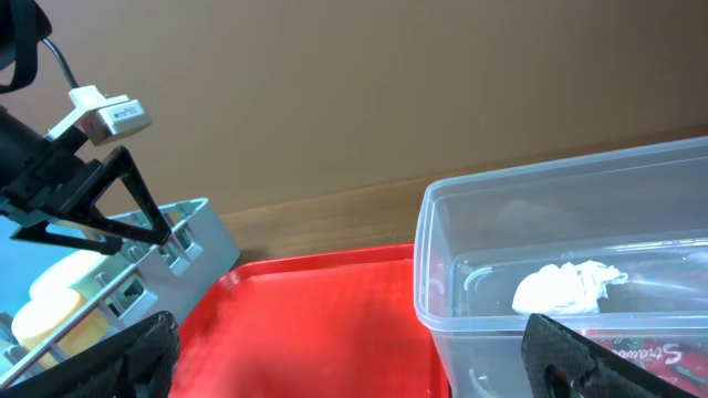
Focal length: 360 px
depth at the spot at (402, 174) (inches)	24.7
distance camera to the spot at (198, 51) (inches)	23.4
camera depth of the spot at (28, 118) (inches)	28.4
the spot at (269, 314) camera depth (inches)	15.7
the spot at (66, 215) to the spot at (269, 314) straight line (inches)	9.0
depth reading for the spot at (66, 215) (inches)	8.8
depth at the spot at (468, 265) (inches)	14.4
